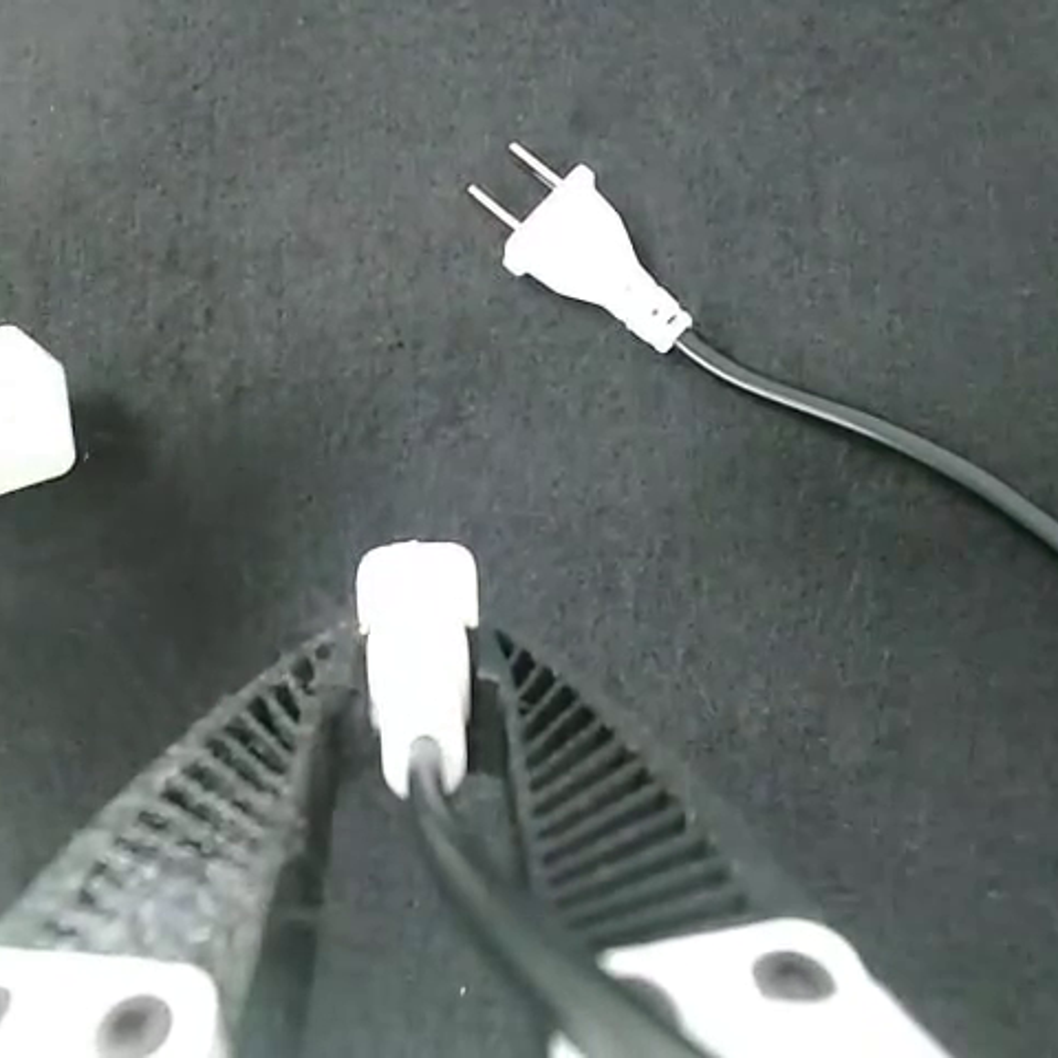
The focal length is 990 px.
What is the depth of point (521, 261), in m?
0.21
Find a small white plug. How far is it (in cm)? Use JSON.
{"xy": [574, 247], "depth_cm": 20.7}
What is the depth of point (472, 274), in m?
0.22
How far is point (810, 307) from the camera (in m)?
0.20
